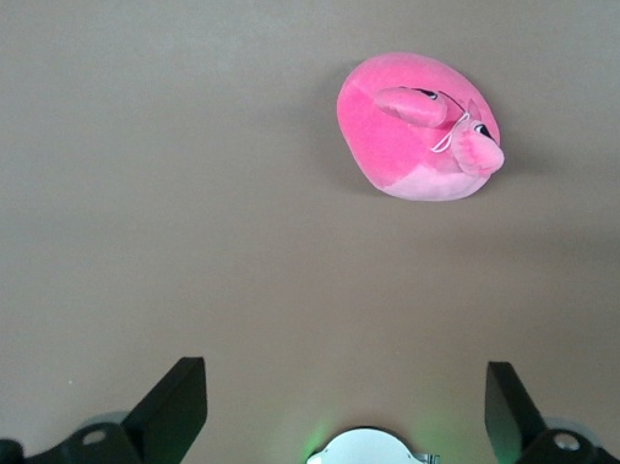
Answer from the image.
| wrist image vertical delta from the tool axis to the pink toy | 11.4 cm up |
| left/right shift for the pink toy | 4.8 cm to the right |
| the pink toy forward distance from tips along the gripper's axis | 27.3 cm |
